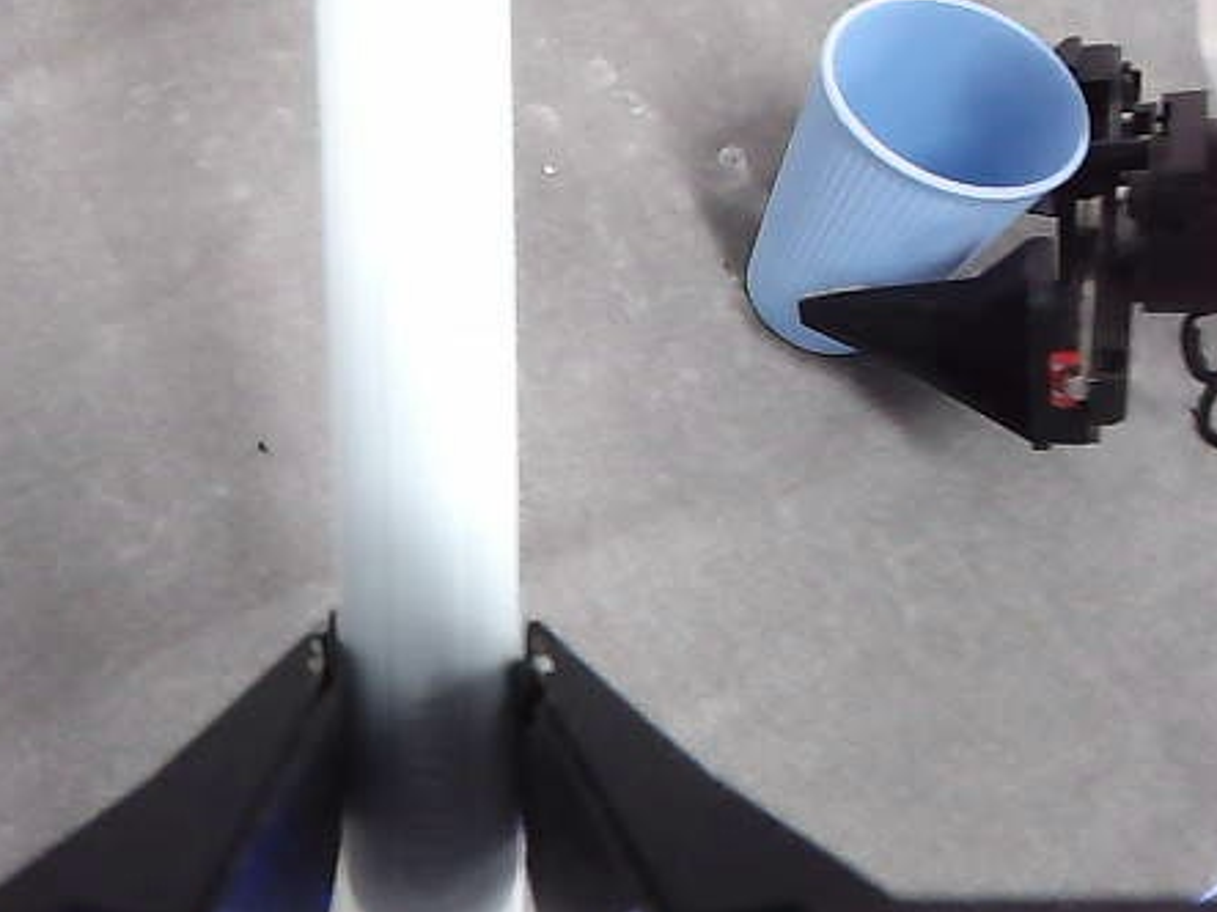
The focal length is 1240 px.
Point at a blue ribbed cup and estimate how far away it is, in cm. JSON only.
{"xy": [943, 122], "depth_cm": 44.2}
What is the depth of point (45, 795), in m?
0.35
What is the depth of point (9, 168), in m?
0.45
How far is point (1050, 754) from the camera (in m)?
0.40
